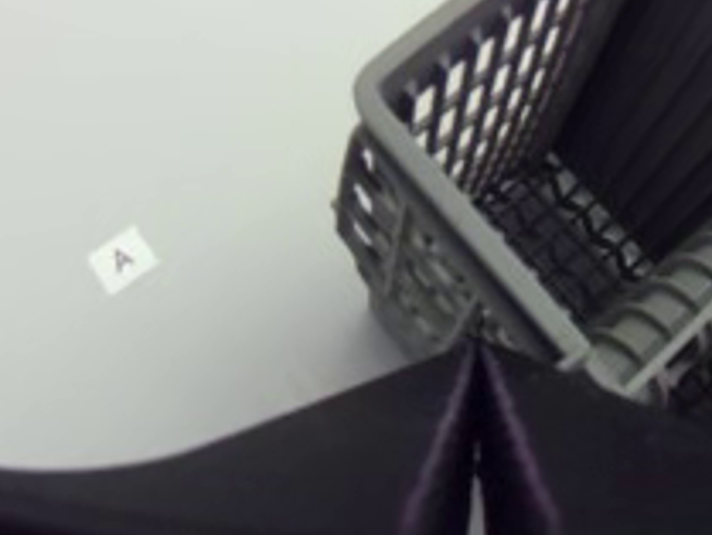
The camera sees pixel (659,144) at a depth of 19 centimeters.
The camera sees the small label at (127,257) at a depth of 22 centimeters.
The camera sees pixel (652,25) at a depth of 17 centimeters.
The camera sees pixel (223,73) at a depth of 24 centimeters.
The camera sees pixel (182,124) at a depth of 24 centimeters.
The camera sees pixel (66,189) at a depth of 23 centimeters.
